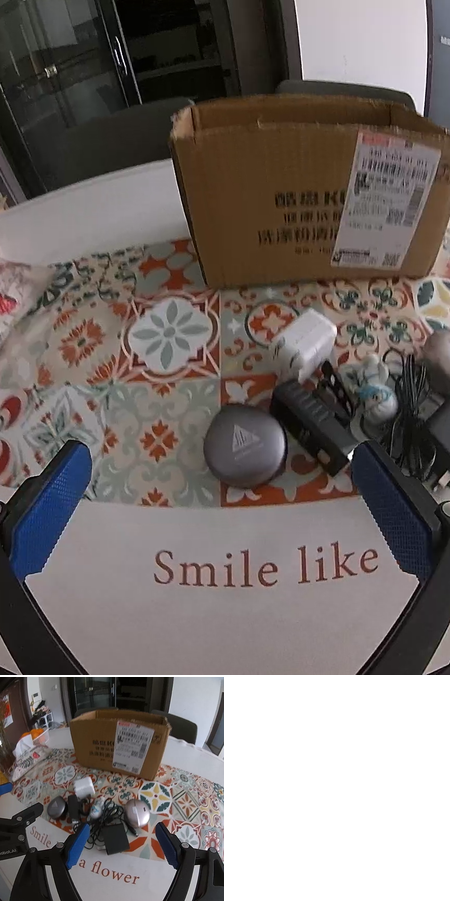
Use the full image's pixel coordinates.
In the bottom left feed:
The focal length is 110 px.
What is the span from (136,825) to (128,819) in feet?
0.068

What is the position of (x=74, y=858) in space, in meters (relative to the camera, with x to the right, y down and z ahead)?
(-0.032, 0.056, 0.070)

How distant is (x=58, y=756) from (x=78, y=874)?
1.371ft

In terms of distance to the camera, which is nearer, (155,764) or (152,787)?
(155,764)

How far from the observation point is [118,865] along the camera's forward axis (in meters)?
0.159

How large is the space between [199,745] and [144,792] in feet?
4.915

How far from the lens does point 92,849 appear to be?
18.1cm

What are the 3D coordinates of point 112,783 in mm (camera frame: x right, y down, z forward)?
(1, -14, 278)

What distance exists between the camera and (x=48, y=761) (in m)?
0.382

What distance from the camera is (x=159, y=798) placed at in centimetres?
24.3

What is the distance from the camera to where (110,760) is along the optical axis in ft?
0.862

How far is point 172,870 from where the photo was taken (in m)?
0.136

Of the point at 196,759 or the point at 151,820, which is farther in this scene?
the point at 196,759

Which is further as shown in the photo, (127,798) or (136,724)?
(127,798)

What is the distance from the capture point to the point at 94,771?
31.3cm

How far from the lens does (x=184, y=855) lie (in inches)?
2.11

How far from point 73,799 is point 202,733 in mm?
1605
